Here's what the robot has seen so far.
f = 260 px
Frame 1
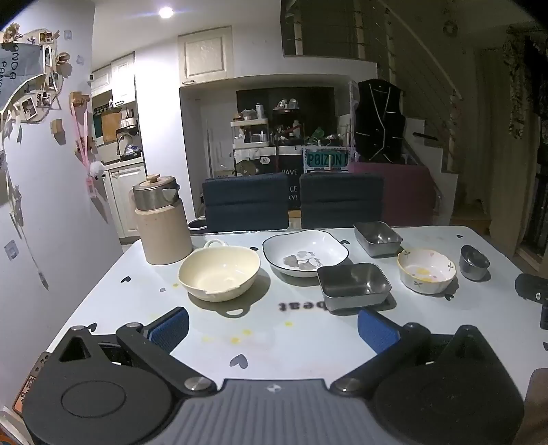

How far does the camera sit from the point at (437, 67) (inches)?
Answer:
61.9 inches
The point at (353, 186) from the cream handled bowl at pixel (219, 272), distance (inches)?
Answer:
29.8 inches
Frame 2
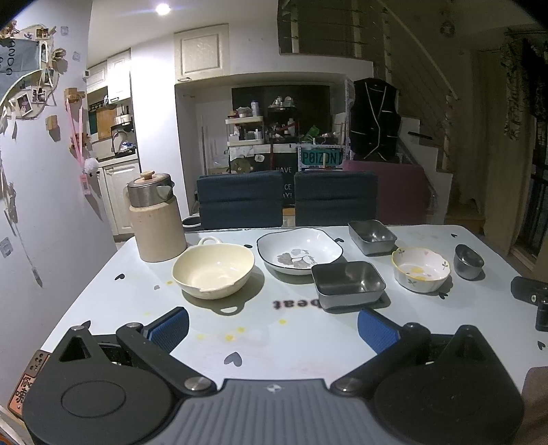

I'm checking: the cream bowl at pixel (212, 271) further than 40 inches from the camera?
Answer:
no
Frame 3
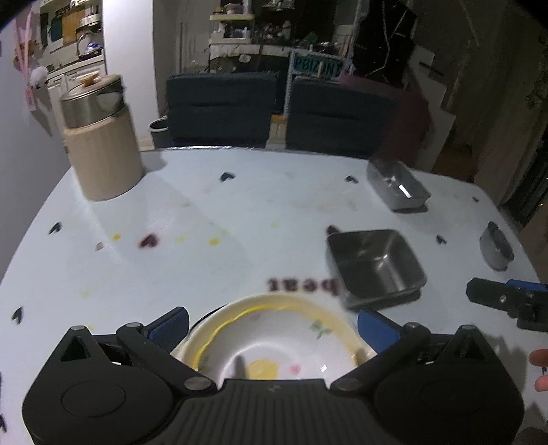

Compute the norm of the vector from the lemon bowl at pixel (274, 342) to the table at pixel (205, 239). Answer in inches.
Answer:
7.5 inches
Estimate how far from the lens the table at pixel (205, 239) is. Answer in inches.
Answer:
14.7 inches
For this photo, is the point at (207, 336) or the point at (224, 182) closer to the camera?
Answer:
the point at (207, 336)
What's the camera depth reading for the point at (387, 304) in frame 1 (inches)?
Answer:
18.8 inches
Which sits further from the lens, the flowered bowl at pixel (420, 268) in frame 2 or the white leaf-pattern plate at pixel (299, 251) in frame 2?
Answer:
the white leaf-pattern plate
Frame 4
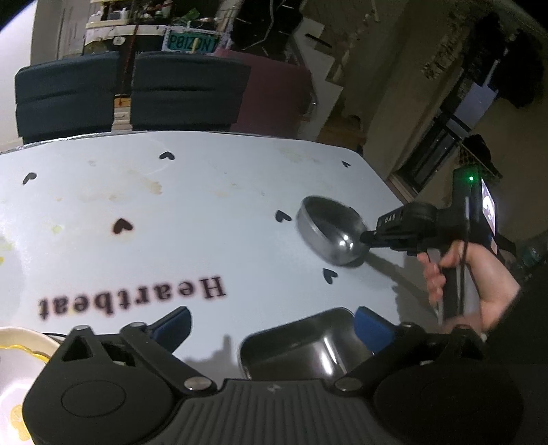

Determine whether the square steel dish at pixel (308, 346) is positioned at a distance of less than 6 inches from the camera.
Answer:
no
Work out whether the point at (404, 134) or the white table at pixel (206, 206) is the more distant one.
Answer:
the point at (404, 134)
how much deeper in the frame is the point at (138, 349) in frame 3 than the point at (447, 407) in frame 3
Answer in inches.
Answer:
1.2 inches
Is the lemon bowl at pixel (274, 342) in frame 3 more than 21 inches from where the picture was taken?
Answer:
no
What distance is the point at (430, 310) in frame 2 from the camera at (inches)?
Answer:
17.4 inches
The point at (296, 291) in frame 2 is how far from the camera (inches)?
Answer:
20.9 inches
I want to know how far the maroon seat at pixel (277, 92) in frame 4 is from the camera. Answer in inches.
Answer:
65.7 inches
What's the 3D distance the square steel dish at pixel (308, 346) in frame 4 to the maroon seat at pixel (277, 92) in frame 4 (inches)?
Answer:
74.7 inches
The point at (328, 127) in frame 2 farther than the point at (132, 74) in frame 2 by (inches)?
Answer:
26.1 inches
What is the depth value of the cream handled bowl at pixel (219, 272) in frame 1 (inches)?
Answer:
23.9 inches
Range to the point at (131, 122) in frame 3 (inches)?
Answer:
14.5 inches
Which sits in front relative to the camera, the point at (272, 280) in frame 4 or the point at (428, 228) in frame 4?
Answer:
the point at (428, 228) in frame 4
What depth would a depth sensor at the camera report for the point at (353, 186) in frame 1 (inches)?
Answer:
42.6 inches
